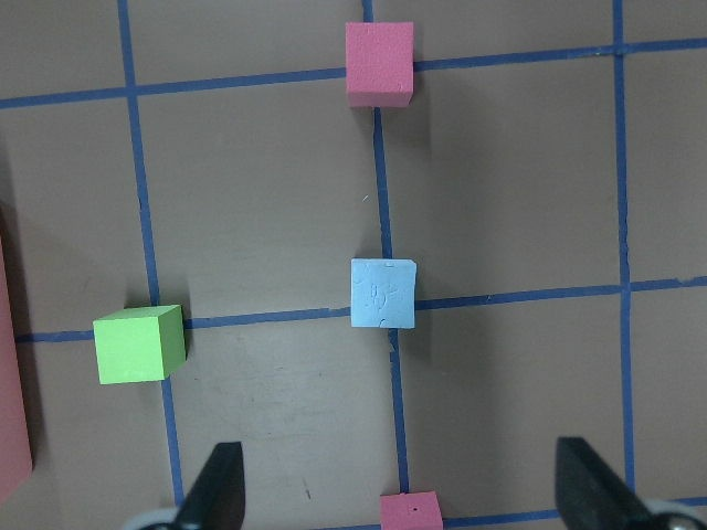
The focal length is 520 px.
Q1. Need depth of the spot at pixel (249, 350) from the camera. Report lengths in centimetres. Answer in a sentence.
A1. The camera is separated from the spot at pixel (249, 350) by 54 centimetres.

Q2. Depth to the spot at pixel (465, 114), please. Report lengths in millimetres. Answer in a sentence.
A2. Looking through the camera, the spot at pixel (465, 114) is about 505 millimetres away.

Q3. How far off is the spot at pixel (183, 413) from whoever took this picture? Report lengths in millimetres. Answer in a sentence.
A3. The range from the camera to the spot at pixel (183, 413) is 553 millimetres.

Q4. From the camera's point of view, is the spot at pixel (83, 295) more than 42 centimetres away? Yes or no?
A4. yes

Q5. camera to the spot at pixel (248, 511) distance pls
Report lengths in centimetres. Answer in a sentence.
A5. Measured from the camera, the spot at pixel (248, 511) is 57 centimetres away.

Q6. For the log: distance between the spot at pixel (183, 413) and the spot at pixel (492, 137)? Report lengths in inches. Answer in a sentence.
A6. Measured point to point, the spot at pixel (183, 413) and the spot at pixel (492, 137) are 17 inches apart.

